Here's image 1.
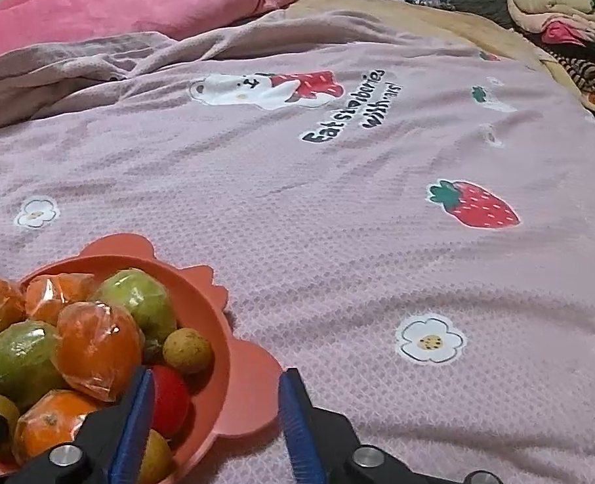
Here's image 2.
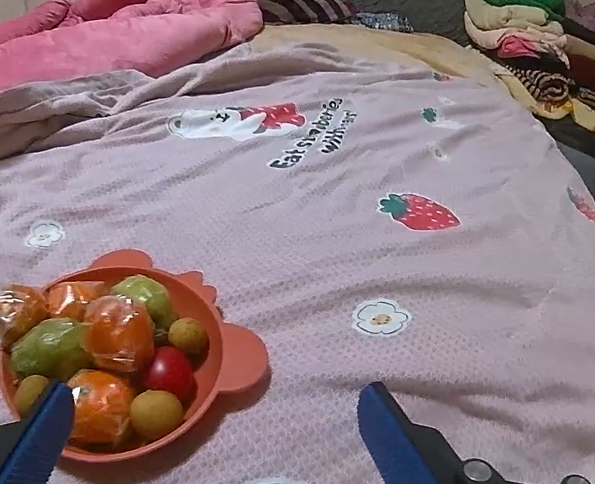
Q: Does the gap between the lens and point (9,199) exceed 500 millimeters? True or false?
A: False
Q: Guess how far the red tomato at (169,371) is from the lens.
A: 189 millimeters
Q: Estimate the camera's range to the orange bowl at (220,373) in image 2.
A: 192 millimeters
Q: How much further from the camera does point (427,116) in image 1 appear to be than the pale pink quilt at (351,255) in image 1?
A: 176 millimeters
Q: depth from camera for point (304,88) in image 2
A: 626 millimeters
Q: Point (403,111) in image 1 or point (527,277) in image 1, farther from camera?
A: Point (403,111) in image 1
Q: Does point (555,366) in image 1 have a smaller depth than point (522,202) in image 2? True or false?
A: True
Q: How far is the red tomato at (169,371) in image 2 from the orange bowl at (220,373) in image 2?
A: 27 millimeters
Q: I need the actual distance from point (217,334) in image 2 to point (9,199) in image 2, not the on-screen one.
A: 274 millimeters
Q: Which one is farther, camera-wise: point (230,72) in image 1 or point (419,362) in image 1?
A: Point (230,72) in image 1
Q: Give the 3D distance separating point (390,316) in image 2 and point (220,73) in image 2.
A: 494 millimeters
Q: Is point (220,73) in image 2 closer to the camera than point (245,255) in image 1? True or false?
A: False
